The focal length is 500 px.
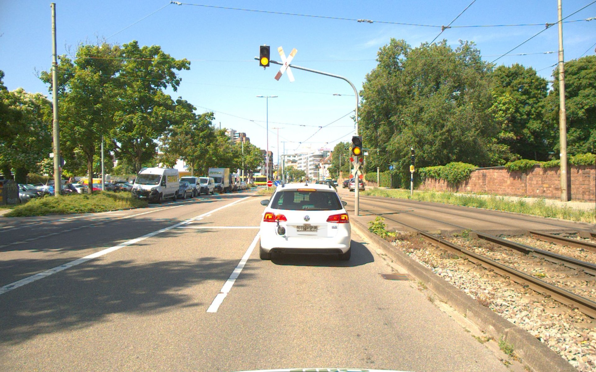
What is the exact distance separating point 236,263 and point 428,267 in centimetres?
346

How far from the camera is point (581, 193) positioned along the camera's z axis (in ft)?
84.5

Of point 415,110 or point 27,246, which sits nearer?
point 27,246

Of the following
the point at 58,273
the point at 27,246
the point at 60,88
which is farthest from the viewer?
the point at 60,88

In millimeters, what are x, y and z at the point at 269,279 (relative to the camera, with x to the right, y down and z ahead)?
(-520, 1444, 7846)

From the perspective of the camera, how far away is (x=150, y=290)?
22.9ft

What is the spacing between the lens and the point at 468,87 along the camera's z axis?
65.3m

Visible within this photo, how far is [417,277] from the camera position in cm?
829

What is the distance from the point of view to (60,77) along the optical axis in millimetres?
29187

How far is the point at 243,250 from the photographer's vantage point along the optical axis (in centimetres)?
1090

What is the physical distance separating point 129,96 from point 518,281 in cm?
3481

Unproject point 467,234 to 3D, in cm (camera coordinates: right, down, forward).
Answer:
(453, 135, 1376)

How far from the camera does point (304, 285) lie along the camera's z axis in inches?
289

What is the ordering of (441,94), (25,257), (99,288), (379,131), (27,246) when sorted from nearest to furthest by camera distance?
(99,288) < (25,257) < (27,246) < (441,94) < (379,131)

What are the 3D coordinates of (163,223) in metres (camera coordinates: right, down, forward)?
(-4.94, 1.37, 17.73)

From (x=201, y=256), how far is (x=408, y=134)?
5097 centimetres

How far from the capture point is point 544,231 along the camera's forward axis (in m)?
14.3

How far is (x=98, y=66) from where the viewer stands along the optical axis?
3098 centimetres

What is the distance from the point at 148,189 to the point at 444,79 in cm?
3791

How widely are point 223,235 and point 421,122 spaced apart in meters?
48.9

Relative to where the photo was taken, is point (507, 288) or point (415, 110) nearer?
point (507, 288)

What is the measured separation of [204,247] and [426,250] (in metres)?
5.05

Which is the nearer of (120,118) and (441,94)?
(120,118)
